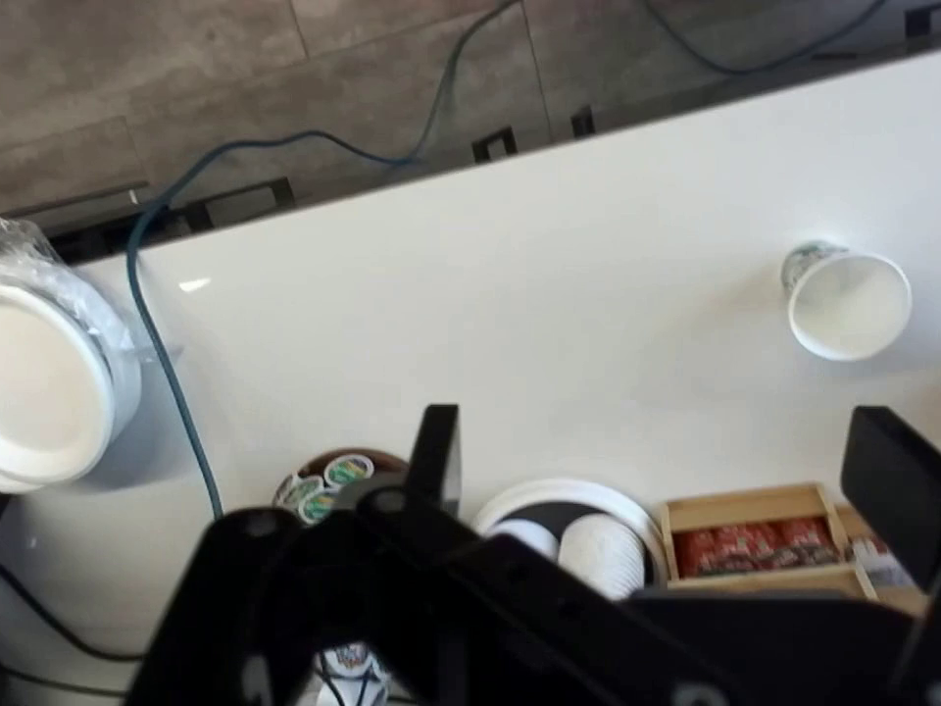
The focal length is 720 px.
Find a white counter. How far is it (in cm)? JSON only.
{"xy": [470, 295], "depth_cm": 71.2}
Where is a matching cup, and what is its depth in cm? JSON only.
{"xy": [849, 303], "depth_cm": 59.3}
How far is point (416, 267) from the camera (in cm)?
70.8
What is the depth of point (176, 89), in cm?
136.9
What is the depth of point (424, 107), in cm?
132.4
